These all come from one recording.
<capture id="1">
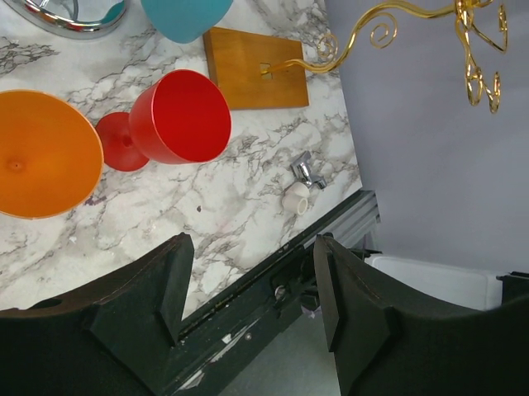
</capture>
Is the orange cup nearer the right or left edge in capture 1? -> left
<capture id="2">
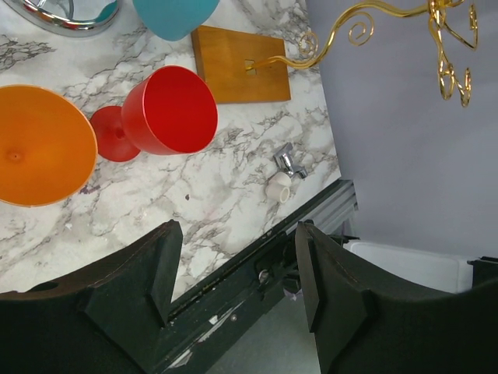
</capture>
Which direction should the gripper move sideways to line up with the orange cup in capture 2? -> left
